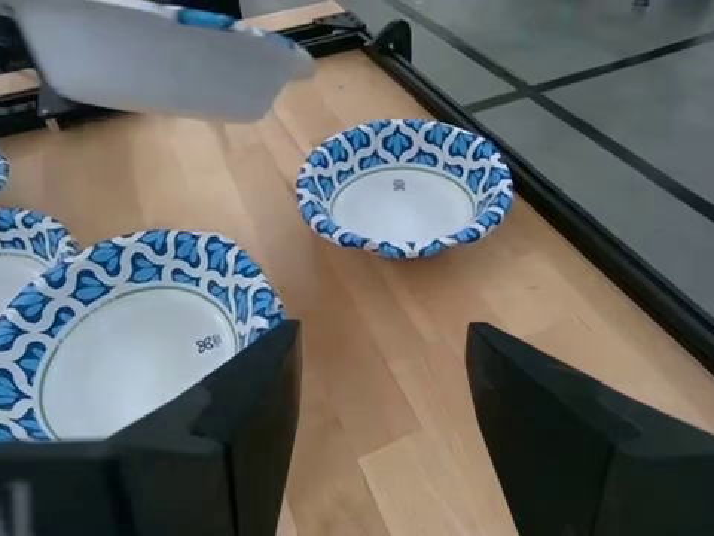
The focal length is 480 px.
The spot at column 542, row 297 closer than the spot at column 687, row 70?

yes

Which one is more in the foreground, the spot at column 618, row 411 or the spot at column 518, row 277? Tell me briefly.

The spot at column 618, row 411, I think.

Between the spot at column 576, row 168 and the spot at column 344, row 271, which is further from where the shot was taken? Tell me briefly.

That's the spot at column 576, row 168.

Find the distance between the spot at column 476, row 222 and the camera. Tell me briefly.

0.386 meters from the camera.

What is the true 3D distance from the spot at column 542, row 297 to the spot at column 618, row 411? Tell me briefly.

Around 0.337 meters.

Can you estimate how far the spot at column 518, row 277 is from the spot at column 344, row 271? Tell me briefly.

Somewhere around 0.142 meters.

